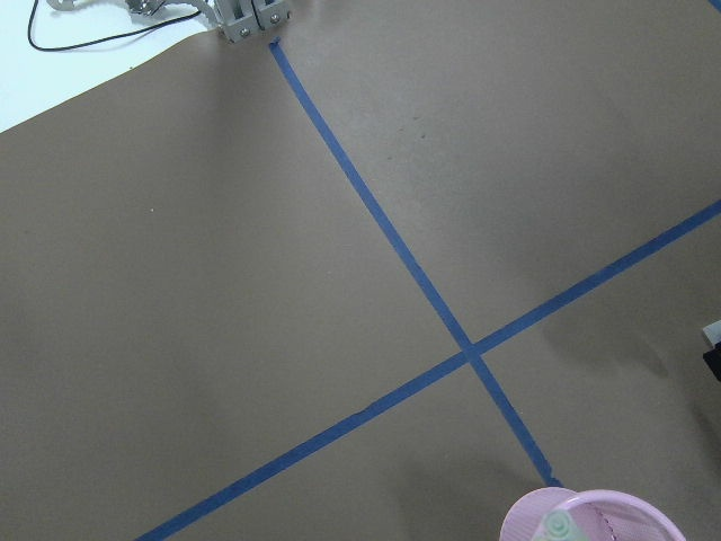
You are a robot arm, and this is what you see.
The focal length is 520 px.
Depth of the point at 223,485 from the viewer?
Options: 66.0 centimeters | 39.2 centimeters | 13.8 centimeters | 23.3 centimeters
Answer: 39.2 centimeters
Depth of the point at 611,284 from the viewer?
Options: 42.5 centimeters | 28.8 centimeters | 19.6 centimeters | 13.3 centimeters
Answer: 42.5 centimeters
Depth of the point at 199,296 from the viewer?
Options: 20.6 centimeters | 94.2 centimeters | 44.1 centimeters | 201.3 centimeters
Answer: 44.1 centimeters
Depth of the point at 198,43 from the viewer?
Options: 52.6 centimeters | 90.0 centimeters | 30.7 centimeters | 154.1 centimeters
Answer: 52.6 centimeters
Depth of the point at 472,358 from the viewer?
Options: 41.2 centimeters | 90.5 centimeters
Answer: 41.2 centimeters
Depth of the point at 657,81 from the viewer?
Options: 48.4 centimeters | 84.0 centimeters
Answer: 48.4 centimeters
